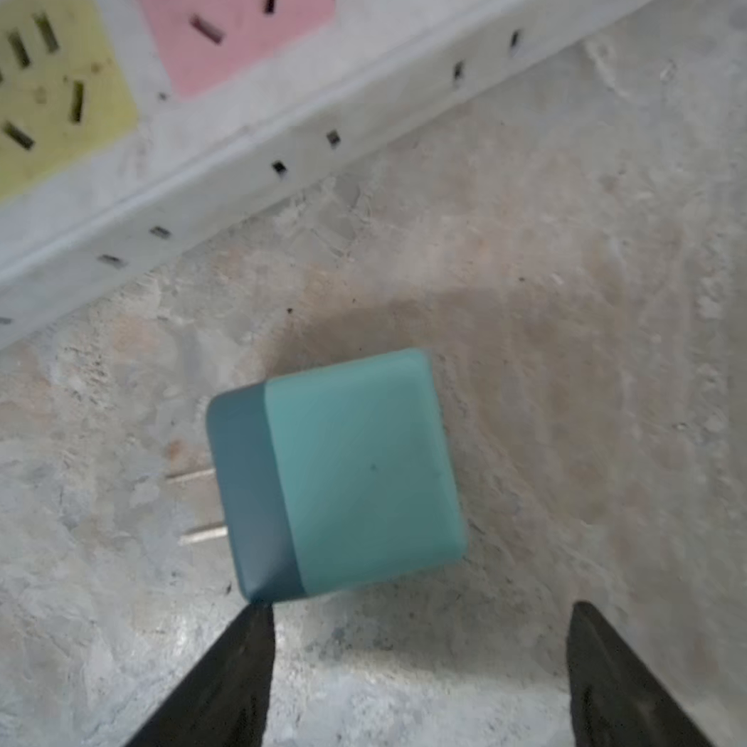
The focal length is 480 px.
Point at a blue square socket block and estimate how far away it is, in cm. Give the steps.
Pixel: (326, 442)
Opposite edges: (222, 502), (447, 454)
Size in pixels = sqrt((447 - 222)^2 + (502 - 454)^2) = 230 px
True size ≈ 4.6 cm
Distance from the camera = focal length * true size / size in pixels = 480 * 4.6 / 230 = 9.6 cm
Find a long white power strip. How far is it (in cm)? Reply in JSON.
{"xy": [420, 42], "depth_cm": 9.2}
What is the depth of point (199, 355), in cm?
12.7
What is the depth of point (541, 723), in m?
0.119
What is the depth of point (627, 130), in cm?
12.1
